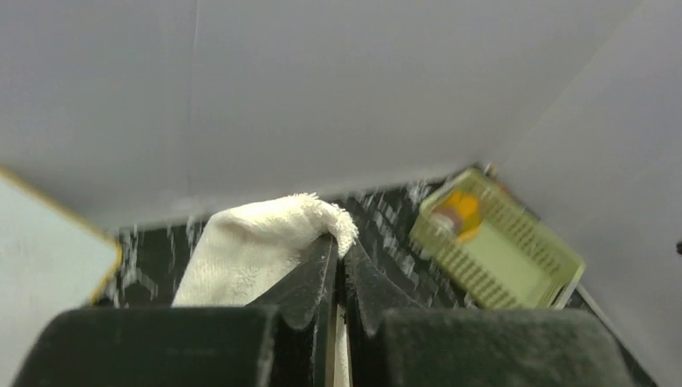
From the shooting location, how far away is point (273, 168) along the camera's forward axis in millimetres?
672

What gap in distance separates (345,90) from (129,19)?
31.0 centimetres

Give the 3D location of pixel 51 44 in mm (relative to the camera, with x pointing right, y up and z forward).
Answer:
(-306, 157, 396)

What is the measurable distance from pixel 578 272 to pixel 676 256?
172 mm

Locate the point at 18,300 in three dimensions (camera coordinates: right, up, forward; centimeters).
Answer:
(-37.1, -12.3, 43.3)

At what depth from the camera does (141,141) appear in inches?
20.72

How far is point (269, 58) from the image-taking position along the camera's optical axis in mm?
512

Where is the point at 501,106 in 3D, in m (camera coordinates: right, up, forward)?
(0.346, 0.189, 0.808)

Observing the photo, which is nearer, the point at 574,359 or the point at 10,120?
the point at 574,359

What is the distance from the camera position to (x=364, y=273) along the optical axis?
0.324 ft

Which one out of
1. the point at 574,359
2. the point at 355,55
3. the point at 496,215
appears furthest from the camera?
the point at 496,215

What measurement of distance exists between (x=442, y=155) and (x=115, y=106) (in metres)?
0.649

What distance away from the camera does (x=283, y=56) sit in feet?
1.695

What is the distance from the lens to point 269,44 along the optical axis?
1.626 feet

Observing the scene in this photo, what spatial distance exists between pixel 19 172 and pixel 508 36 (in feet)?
2.538

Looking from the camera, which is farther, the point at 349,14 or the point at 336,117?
the point at 336,117

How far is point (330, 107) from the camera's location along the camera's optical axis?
0.620 m

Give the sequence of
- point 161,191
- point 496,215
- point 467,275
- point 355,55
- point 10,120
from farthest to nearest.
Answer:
1. point 496,215
2. point 467,275
3. point 161,191
4. point 355,55
5. point 10,120

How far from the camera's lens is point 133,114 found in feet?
1.615

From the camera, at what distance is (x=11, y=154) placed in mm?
466

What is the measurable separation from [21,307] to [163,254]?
7.09 inches

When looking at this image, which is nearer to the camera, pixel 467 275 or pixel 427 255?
pixel 467 275

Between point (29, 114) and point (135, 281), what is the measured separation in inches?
9.95
